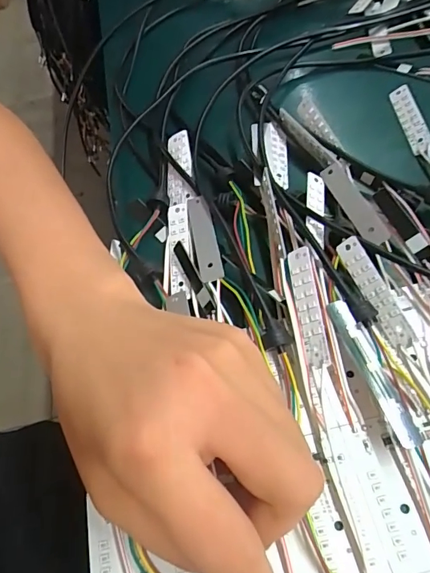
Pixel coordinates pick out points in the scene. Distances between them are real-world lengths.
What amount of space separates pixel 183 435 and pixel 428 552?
0.114 m

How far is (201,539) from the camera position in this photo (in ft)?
0.397

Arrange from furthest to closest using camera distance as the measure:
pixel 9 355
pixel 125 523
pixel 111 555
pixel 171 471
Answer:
pixel 9 355
pixel 111 555
pixel 125 523
pixel 171 471

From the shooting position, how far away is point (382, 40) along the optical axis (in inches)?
12.62

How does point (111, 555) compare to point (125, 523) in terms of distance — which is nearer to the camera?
point (125, 523)

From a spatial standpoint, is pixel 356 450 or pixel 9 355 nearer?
pixel 356 450

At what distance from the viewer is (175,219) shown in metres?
0.252

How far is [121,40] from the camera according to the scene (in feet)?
1.200

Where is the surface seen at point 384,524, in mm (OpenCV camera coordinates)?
(67, 94, 170)

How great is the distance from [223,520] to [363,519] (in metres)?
0.079

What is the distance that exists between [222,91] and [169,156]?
7.5 centimetres

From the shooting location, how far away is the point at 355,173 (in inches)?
10.16

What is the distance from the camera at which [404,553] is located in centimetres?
16.4

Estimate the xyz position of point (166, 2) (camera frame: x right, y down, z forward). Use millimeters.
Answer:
(-43, -250, 378)

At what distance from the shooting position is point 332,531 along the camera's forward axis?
17.1 cm

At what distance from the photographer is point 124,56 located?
361 millimetres

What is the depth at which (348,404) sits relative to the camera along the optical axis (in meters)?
0.194

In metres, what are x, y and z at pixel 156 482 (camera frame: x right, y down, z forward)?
(-0.016, 0.055, 0.121)

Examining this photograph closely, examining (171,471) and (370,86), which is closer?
(171,471)

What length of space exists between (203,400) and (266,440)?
0.023 m

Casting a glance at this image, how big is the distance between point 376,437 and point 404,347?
4.3 cm

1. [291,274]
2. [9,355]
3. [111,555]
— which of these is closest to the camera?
[111,555]

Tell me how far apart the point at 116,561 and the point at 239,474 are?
8.5 cm
